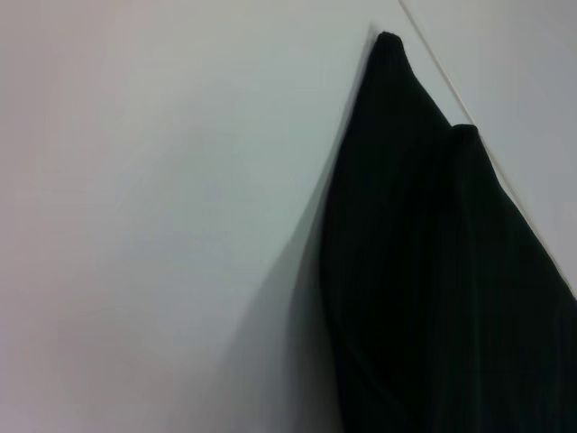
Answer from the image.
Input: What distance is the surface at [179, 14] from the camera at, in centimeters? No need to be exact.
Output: approximately 18 centimeters
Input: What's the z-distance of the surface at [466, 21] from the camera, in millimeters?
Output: approximately 365 millimeters
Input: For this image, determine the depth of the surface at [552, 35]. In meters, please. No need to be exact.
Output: approximately 0.53 meters
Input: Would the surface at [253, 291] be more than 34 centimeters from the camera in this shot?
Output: no
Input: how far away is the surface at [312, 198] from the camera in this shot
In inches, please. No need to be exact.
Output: approximately 9 inches
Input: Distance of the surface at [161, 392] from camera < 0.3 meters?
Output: yes
